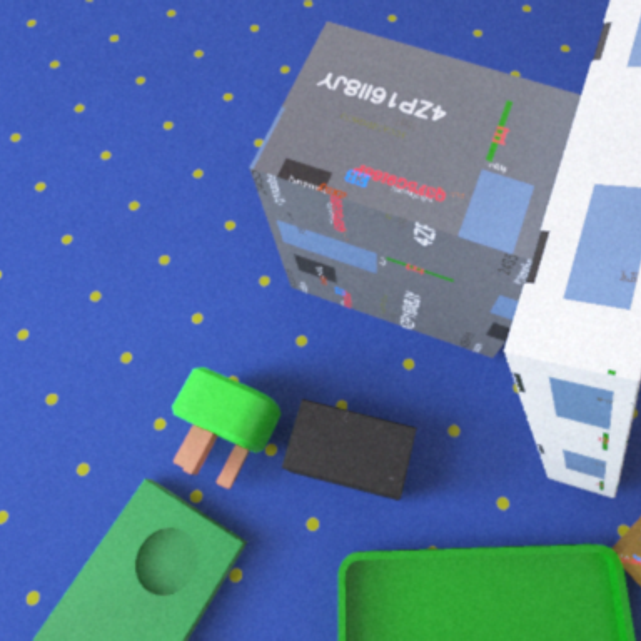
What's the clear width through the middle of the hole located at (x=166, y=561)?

Roughly 27 millimetres.

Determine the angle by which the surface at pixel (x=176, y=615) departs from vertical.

Roughly 90°.

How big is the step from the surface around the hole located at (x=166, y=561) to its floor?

Roughly 4 millimetres.

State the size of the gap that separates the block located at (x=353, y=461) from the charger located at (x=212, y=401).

Roughly 10 millimetres.

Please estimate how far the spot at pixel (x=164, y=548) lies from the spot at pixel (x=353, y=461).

Roughly 92 millimetres.

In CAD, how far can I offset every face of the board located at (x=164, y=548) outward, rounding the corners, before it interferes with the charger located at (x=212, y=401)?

Roughly 12 millimetres.

